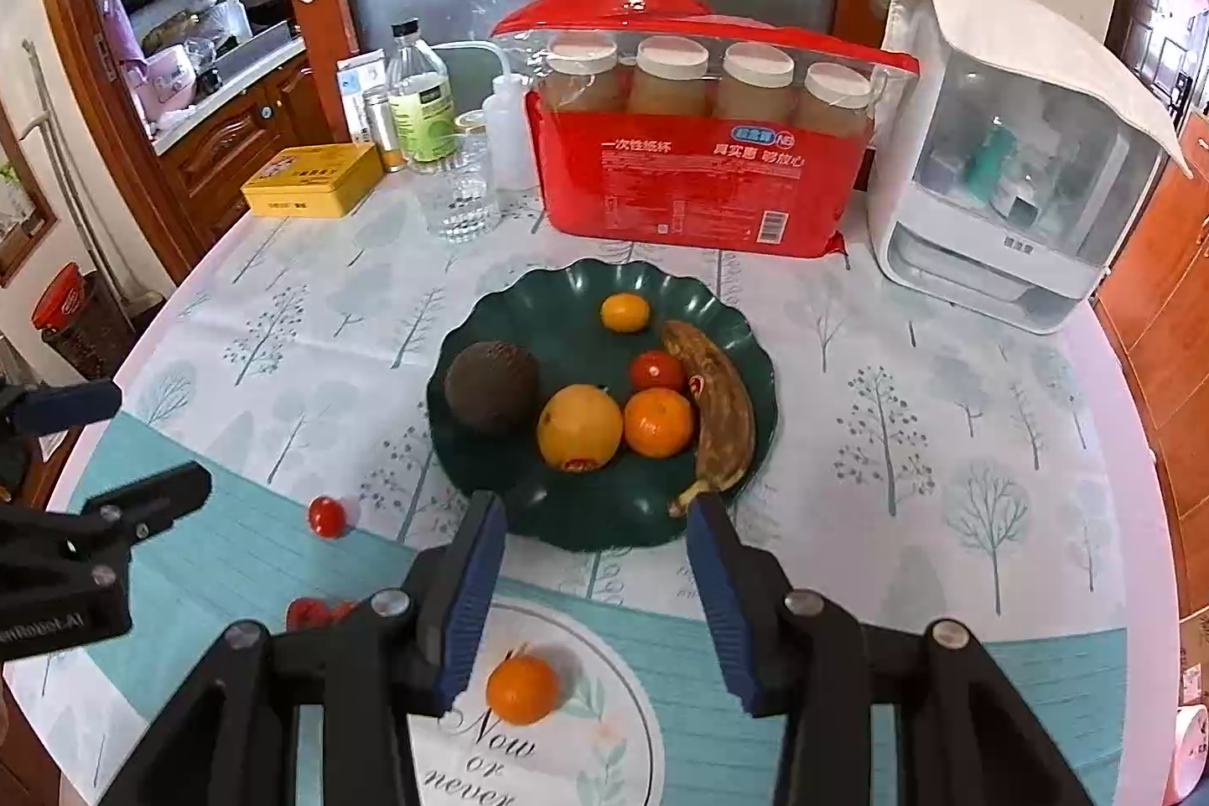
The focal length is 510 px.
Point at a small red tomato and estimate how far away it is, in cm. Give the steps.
Position in the image: (656, 366)
Edge pixels: (629, 371), (682, 369)
Span in the image = √((682 − 629)² + (371 − 369)²) = 53 px
Actual span ≈ 3.6 cm
Distance from the camera = focal length × actual span / span in the image = 510 × 3.6 / 53 = 34.6 cm
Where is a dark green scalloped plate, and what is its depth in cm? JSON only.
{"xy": [548, 310], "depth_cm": 41.1}
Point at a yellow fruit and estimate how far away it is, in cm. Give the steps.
Position in the image: (581, 420)
Edge pixels: (579, 384), (579, 470)
Span in the image = 470 − 384 = 86 px
Actual span ≈ 5.2 cm
Distance from the camera = focal length × actual span / span in the image = 510 × 5.2 / 86 = 30.8 cm
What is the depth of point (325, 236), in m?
0.52
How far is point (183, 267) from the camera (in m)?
1.02
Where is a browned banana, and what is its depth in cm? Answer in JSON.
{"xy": [725, 450], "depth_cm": 29.3}
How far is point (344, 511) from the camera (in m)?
0.31
